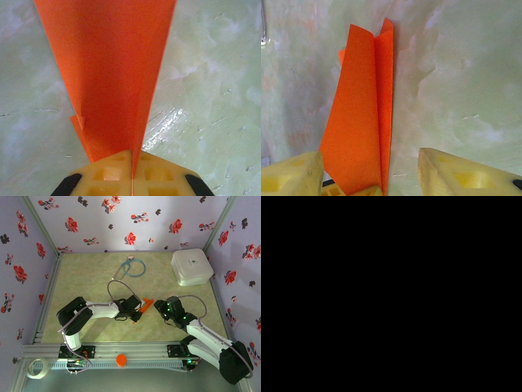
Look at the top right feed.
Operator: What is the Euclidean distance from the gripper fingertips to the paper plane near (359, 120) in centimeters?
Robot: Close to 7.5 centimeters.
